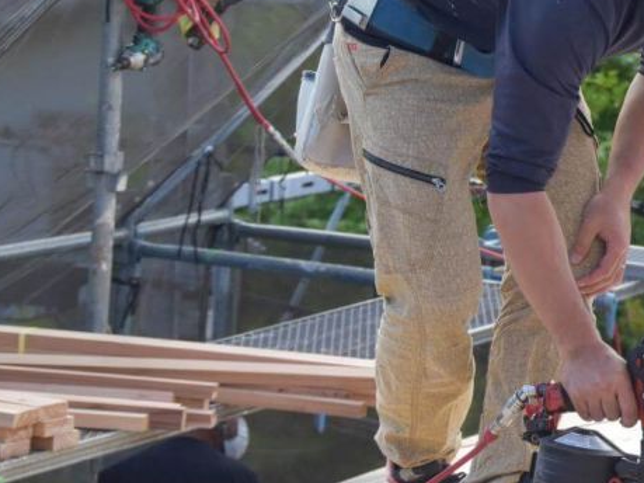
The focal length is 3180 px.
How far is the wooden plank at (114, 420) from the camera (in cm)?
821.9
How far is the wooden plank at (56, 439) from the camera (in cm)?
780.9
